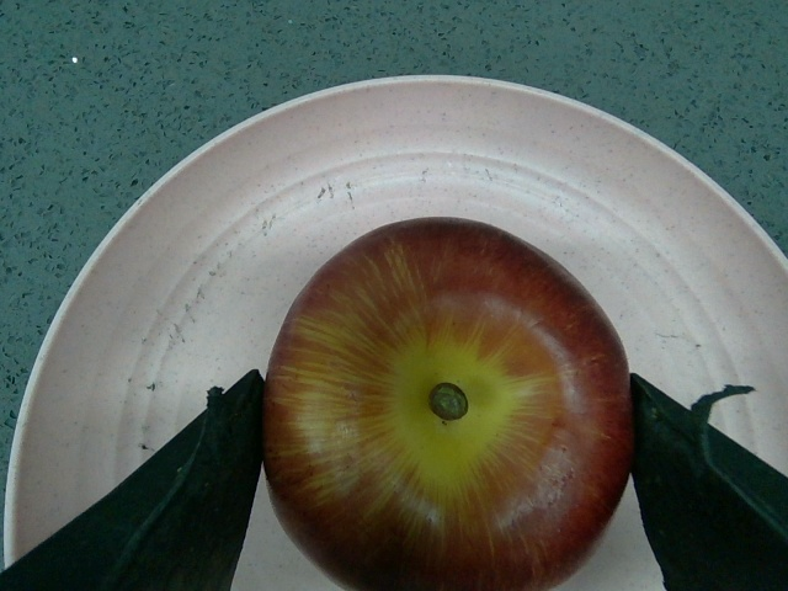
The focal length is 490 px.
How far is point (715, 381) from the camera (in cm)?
14.7
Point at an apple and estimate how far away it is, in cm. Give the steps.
Pixel: (447, 405)
Opposite edges: (264, 404), (631, 404)
Span in the image = 631 - 264 = 367 px
True span: about 6.5 cm
Distance from the camera = focal length * true span / span in the image = 490 * 6.5 / 367 = 8.7 cm
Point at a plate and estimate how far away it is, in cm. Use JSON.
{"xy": [174, 308], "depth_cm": 15.2}
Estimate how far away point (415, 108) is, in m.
0.165
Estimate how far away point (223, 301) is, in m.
0.156
